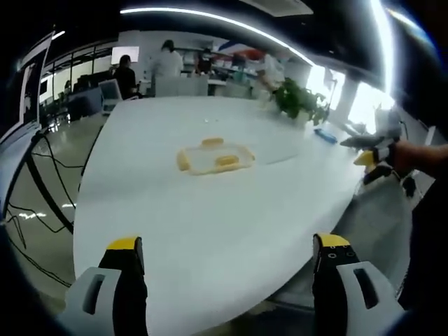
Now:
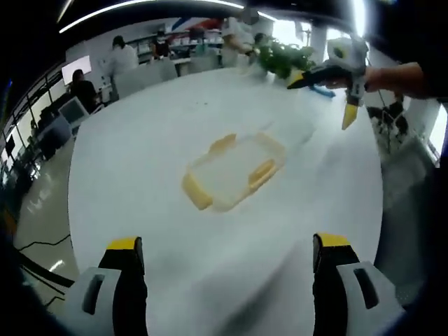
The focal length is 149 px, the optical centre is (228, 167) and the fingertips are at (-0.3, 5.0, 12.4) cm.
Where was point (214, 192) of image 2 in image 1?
[193, 164]
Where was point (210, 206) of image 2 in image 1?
[186, 170]
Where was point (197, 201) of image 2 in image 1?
[179, 165]
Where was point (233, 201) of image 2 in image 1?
[201, 171]
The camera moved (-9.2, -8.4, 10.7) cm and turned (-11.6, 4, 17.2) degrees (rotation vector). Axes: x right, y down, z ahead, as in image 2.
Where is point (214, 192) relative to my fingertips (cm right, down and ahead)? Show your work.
Same point in image 1: (193, 164)
Lens distortion: small
Corrected for the turn = (193, 164) rotated by (11.6, -4, -17.2) degrees = (177, 146)
Parallax in y = 146 − 192 = -46 px
Pixels from centre = 146 − 167 = -21 px
Depth = (focal length × move down − pixels from centre × move ahead) ÷ parallax = (149 × (-8.4) − (-21) × 10.7) ÷ (-46) = (-1251.6 − (-224.7)) ÷ (-46) = -1026.9 ÷ (-46) = 22.3 cm
Right of the camera = (x − centre x) × depth ÷ focal length = (214 − 228) × 22.3 ÷ 149 = -2.1 cm
Down from the camera = (y − centre y) × depth ÷ focal length = (192 − 167) × 22.3 ÷ 149 = 3.7 cm
From the fingertips = (right, down, depth) − fingertips = (-2.1, 3.7, 22.3) − (-0.3, 5.0, 12.4) = (-1.8, -1.3, 9.9) cm
Between the fingers? no
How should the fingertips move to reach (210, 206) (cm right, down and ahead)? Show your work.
Same point in image 1: (186, 170)
Lens distortion: small
Corrected for the turn = (186, 170) rotated by (11.6, -4, -17.2) degrees = (173, 154)
Parallax in y = 154 − 206 = -52 px
Pixels from centre = 154 − 167 = -13 px
Depth = (focal length × move down − pixels from centre × move ahead) ÷ parallax = (149 × (-8.4) − (-13) × 10.7) ÷ (-52) = (-1251.6 − (-139.1)) ÷ (-52) = -1112.5 ÷ (-52) = 21.4 cm
Right of the camera ≈ -2.7 cm
Down from the camera ≈ 5.8 cm
From the fingertips = (right, down, depth) − fingertips = (-2.7, 5.8, 21.4) − (-0.3, 5.0, 12.4) = (-2.4, 0.8, 9.0) cm
Between the fingers? no
